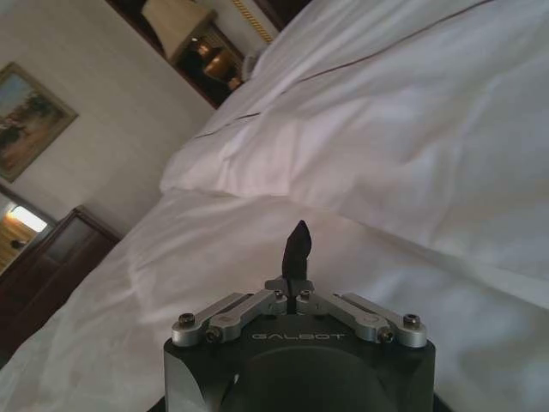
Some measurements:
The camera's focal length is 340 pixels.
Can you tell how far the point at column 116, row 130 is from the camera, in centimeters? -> 315.4 cm
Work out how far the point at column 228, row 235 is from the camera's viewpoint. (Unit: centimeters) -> 50.2 cm
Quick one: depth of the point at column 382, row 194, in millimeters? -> 225 mm
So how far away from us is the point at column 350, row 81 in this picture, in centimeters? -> 32.6 cm
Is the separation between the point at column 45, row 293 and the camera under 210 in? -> yes
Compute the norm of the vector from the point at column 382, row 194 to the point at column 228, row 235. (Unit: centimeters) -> 31.3 cm
